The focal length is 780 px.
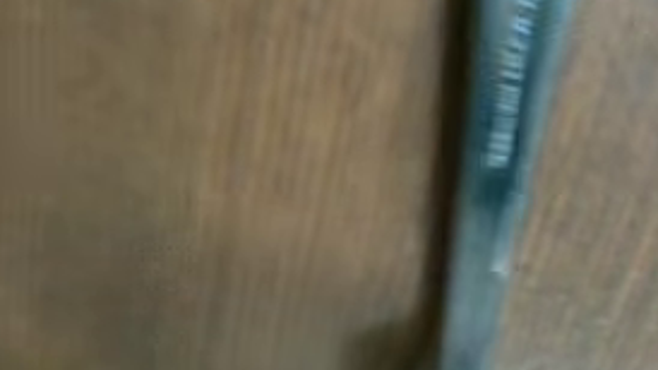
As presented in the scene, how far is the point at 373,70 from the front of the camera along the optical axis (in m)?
0.120

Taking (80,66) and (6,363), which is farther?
(6,363)

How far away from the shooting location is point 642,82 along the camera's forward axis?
12.1 cm

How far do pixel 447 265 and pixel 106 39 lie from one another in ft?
0.217

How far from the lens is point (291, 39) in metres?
0.118

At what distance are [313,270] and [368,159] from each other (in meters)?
0.022

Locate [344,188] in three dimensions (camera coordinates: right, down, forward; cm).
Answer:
(0.3, 0.1, 12.8)

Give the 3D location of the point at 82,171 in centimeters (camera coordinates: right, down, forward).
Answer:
(-3.9, -0.2, 12.7)

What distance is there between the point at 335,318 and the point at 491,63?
53 mm

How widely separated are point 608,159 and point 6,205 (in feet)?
0.324

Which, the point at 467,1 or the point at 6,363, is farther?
the point at 6,363

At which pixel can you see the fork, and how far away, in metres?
[505,94], 0.118 metres

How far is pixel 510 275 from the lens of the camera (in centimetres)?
13.5

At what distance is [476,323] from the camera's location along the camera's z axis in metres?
0.137

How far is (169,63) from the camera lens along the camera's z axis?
4.71 inches

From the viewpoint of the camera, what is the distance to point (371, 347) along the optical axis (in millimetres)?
141

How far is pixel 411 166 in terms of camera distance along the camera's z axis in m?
0.127
